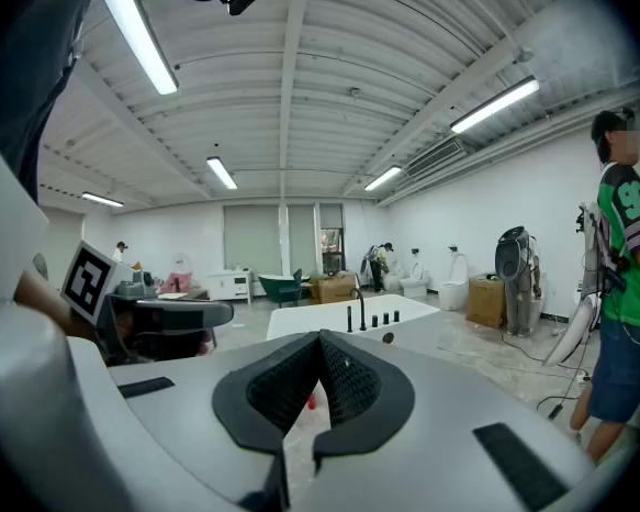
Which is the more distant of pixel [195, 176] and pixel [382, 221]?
The farther one is pixel [382, 221].
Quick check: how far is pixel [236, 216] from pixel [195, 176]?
Estimated: 1.6 m.
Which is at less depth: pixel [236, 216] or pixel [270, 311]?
That would be pixel [270, 311].
